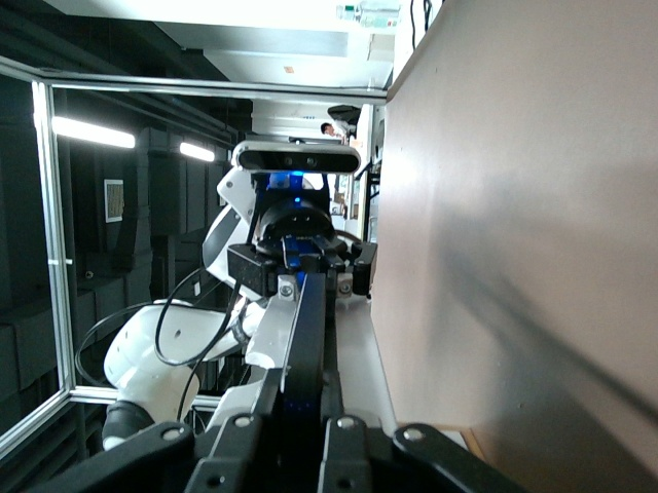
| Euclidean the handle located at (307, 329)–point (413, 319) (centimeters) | 57.1 |
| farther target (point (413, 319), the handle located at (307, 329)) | point (413, 319) |
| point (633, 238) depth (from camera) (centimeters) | 20.2 |
